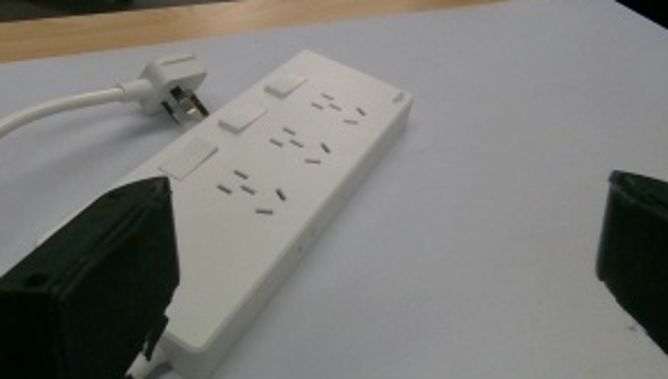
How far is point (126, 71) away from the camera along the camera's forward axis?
0.332m

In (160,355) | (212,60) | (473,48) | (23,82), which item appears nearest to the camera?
(160,355)

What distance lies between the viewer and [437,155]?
320mm

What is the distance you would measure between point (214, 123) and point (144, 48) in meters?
0.131

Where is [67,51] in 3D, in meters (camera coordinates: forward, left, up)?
(0.375, 0.206, 0.107)

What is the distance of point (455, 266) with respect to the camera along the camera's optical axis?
10.10 inches

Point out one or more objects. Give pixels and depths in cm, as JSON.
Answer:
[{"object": "plug", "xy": [167, 85], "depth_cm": 27.7}, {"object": "power strip", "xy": [287, 169], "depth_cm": 25.2}]

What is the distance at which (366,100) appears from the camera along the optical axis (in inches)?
12.11

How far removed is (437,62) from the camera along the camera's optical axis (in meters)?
0.410

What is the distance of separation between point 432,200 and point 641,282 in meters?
0.206

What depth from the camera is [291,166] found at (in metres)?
0.254

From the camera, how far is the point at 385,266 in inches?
9.85

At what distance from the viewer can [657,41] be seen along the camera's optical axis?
1.698 ft

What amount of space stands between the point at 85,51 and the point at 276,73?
0.173 meters

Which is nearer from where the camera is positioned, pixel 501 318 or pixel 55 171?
pixel 501 318

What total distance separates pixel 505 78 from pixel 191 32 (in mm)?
271

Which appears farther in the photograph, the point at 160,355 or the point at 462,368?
the point at 462,368

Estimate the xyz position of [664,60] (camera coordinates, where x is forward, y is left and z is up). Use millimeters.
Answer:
(488, -334, 131)
